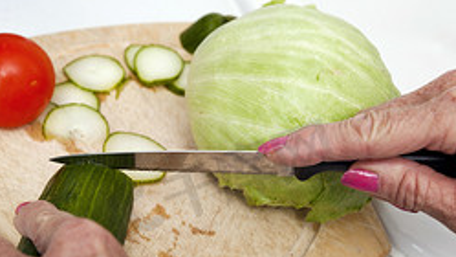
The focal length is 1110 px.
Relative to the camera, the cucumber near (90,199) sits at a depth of 22.7 in.
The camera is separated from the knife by 23.2 in.
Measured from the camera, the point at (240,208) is 25.5 in away.
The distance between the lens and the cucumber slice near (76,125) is 25.9 in.
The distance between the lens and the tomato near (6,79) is 24.2 in.
